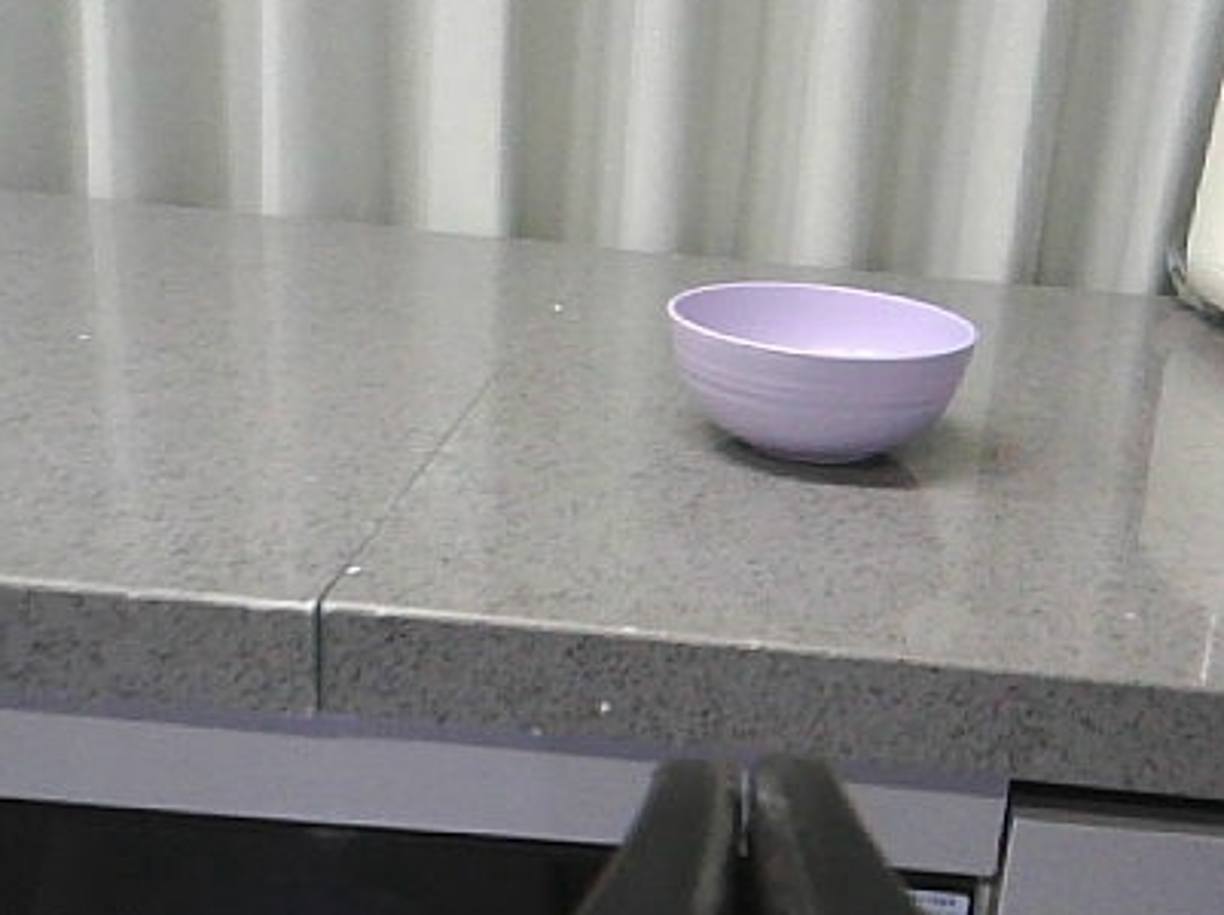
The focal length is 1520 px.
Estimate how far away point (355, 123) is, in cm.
109.5
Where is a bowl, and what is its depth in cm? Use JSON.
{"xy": [822, 373], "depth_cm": 59.7}
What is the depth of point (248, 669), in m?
0.480
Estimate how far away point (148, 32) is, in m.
1.070
